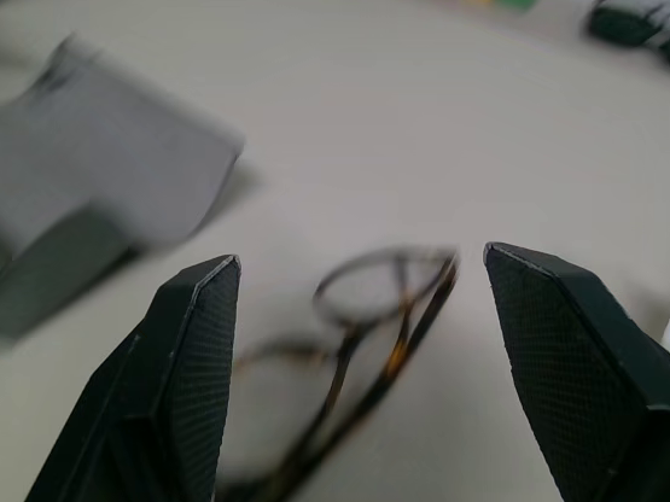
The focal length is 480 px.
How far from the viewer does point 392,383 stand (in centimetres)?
16.2

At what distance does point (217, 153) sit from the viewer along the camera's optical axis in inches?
8.10

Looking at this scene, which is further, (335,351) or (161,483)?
(335,351)

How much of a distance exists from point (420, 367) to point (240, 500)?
7.3 centimetres

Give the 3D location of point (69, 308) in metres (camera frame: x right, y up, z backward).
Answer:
(-0.094, -0.020, -0.165)

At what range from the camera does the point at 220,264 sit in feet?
0.295

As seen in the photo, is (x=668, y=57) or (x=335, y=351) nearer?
(x=335, y=351)

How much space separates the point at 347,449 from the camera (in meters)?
0.143

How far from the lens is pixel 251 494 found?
131mm

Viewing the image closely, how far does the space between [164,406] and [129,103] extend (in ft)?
0.693

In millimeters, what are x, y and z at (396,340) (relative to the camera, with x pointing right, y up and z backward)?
(22, -32, -175)

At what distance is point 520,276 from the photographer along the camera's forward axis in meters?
0.089

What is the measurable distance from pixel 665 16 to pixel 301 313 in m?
0.584

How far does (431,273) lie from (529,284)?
0.390ft

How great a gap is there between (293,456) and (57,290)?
3.83 inches

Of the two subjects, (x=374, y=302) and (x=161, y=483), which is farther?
(x=374, y=302)

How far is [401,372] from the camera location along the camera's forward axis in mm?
165

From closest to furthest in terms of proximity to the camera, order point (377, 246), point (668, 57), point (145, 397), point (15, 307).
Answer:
1. point (145, 397)
2. point (15, 307)
3. point (377, 246)
4. point (668, 57)

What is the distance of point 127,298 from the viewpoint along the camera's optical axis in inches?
6.77

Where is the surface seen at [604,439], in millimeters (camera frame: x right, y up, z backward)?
(36, -25, -65)

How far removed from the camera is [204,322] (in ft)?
0.251

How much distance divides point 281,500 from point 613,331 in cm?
10.1

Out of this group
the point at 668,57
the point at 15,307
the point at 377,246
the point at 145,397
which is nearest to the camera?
the point at 145,397
